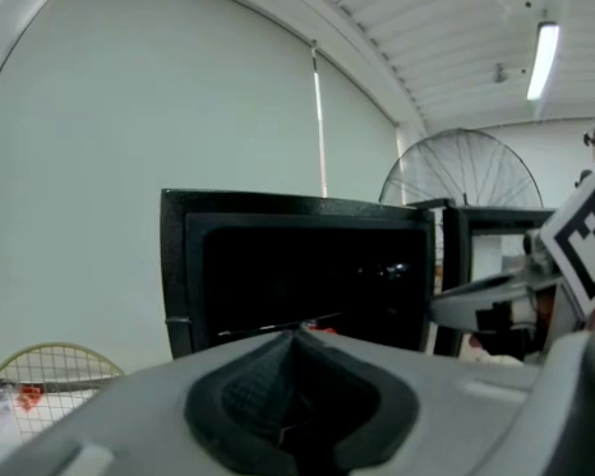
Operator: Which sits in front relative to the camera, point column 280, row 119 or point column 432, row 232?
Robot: point column 432, row 232
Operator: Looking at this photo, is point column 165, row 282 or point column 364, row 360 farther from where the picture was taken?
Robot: point column 165, row 282
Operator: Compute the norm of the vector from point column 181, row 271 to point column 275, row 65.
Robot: 140.9 centimeters
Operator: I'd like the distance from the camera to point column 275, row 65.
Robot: 98.7 centimeters
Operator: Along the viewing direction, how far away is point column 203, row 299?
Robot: 15.9 centimeters
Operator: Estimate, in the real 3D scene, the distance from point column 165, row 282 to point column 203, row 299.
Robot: 3.7 centimeters
